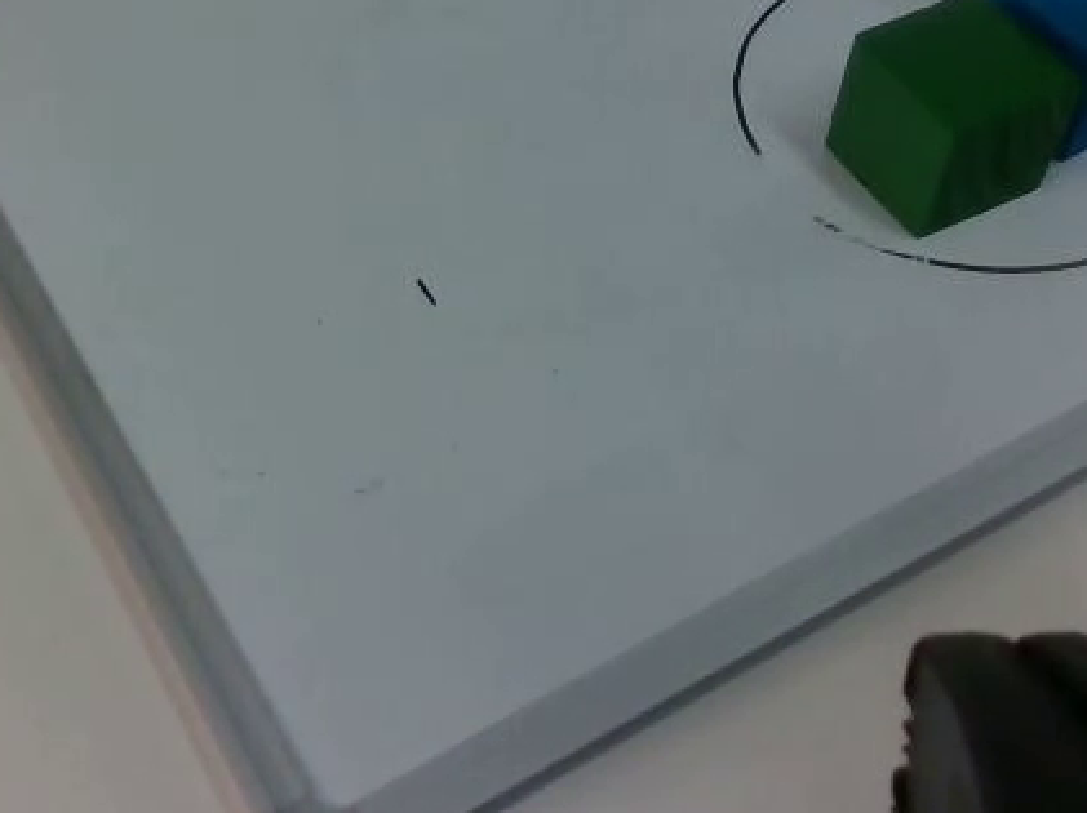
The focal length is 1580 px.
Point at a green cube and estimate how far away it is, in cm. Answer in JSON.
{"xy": [956, 99], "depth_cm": 47.9}
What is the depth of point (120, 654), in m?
0.431
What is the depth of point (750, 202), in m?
0.526
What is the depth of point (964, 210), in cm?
50.7
